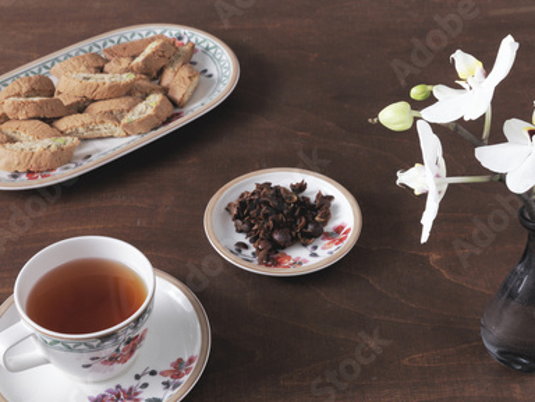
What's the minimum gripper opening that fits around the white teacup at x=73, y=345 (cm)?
9.2 cm
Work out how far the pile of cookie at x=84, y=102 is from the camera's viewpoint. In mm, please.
934 mm
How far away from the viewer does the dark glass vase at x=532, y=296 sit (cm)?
68.8 cm
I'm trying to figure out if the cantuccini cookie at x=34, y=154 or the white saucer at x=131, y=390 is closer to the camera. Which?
the white saucer
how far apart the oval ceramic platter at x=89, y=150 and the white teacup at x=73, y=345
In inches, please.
10.6 in
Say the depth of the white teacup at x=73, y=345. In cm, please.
67.1 cm
